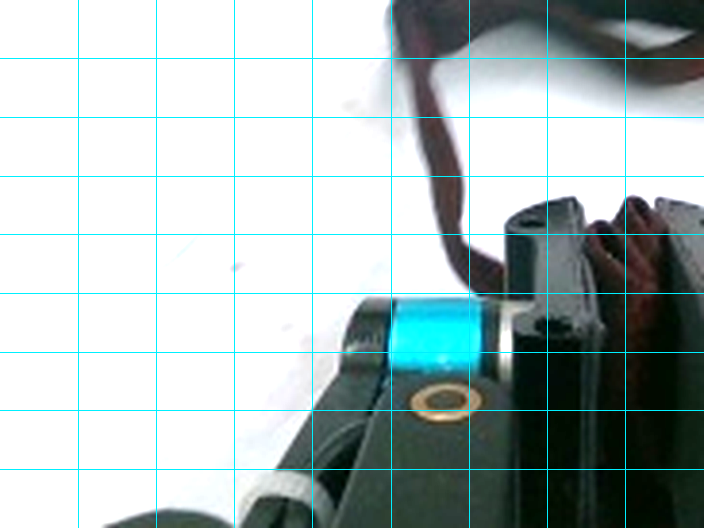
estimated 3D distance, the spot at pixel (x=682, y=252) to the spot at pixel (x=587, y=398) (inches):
1.0
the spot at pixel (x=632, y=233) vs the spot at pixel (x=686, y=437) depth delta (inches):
1.0
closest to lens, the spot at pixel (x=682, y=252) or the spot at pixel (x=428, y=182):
spot at pixel (x=682, y=252)
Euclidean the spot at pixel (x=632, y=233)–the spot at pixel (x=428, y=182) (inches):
2.2
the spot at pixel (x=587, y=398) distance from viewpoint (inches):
2.9
